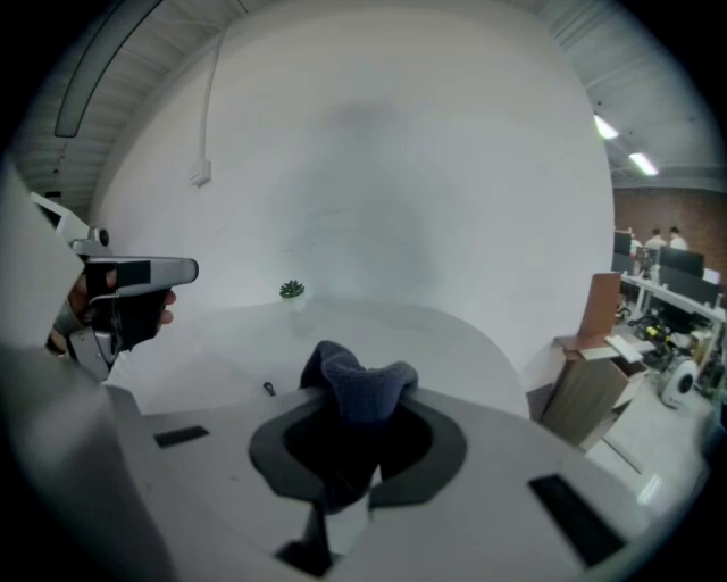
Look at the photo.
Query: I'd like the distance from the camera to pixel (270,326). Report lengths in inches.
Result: Pixel (270,326) sits about 16.2 inches away.
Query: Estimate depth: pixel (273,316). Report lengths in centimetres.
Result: It's 46.9 centimetres away.
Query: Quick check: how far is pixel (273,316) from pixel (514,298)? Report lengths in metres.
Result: 0.825 metres or so.
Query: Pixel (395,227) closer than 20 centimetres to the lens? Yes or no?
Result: no
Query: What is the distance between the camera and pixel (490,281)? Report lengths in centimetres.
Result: 51.1 centimetres, roughly.
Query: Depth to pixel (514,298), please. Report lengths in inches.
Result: Estimated at 20.5 inches.
